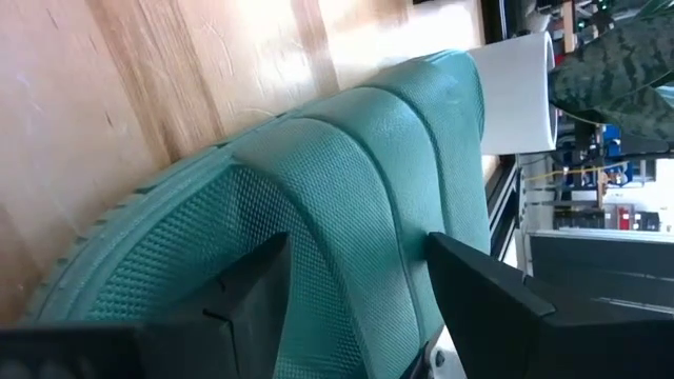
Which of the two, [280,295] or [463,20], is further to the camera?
[463,20]

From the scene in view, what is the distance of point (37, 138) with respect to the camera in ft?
0.253

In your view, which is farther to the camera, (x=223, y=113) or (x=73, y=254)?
(x=223, y=113)

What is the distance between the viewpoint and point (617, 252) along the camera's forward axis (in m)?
3.466

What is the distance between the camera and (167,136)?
0.101 m

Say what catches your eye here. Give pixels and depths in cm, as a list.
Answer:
- strap [358,306]: 10.0 cm

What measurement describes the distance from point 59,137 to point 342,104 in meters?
0.076

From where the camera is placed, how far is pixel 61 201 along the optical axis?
0.264 ft

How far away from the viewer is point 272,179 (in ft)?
0.289

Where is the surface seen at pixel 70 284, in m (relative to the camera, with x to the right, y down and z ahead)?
(-0.054, 0.020, 0.069)

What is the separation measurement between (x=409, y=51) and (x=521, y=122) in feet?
0.354

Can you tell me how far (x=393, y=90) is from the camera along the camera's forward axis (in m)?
0.124

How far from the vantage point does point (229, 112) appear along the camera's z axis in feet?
0.390

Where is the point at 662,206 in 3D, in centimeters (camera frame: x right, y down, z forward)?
(326.3, 20.7, 338.1)

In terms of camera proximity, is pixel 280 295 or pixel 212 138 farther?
pixel 212 138

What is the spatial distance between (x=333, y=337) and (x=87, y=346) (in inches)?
3.25

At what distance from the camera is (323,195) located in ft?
0.299

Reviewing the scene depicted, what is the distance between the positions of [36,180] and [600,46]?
12.51 inches
